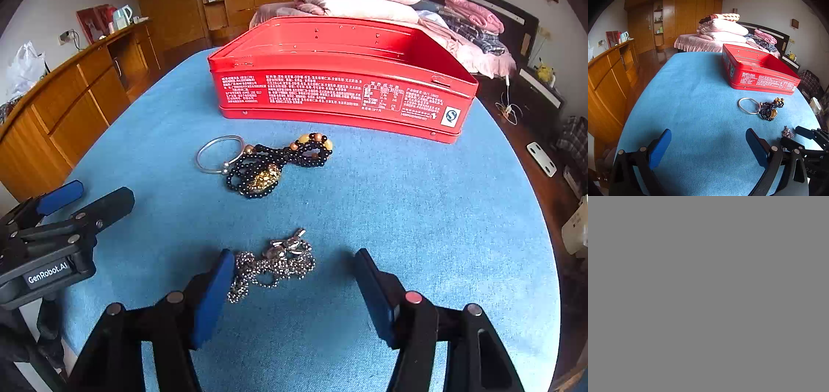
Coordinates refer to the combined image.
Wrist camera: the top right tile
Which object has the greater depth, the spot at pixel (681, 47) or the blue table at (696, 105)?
It's the spot at pixel (681, 47).
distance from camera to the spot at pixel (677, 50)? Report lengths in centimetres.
It's roughly 240.6 cm from the lens.
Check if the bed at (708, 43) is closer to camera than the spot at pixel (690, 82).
No
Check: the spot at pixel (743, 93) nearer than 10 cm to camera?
No
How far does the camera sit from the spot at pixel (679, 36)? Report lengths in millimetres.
Roughly 1664 mm.
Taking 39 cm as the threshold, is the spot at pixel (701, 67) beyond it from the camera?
No
